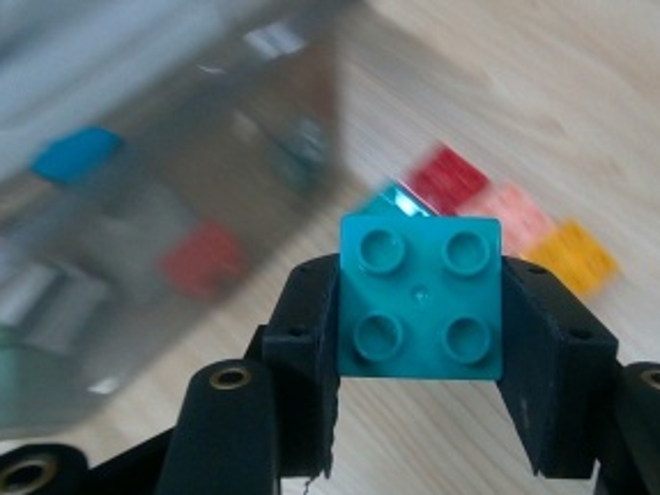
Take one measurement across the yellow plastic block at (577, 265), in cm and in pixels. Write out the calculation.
Actual size ≈ 3.0 cm
Opposite edges: (549, 237), (599, 288)
Size in the image = √((599 − 549)² + (288 − 237)²) = 71 px
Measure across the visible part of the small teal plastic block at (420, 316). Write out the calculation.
Actual size ≈ 3.4 cm
Opposite edges: (419, 376), (422, 217)
Size in the image = √((422 − 419)² + (376 − 217)²) = 159 px
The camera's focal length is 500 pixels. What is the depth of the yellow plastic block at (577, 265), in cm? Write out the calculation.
Distance = focal length × actual size / size in the image = 500 × 3.0 / 71 = 21.1 cm
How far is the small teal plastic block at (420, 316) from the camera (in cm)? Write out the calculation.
Distance = focal length × actual size / size in the image = 500 × 3.4 / 159 = 10.7 cm
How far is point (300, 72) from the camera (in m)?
0.15
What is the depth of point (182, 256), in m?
0.18
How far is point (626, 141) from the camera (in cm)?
25.9
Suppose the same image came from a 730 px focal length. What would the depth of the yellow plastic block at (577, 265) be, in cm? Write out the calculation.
Distance = focal length × actual size / size in the image = 730 × 3.0 / 71 = 30.8 cm
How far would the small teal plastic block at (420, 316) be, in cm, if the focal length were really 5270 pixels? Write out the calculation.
Distance = focal length × actual size / size in the image = 5270 × 3.4 / 159 = 112.7 cm
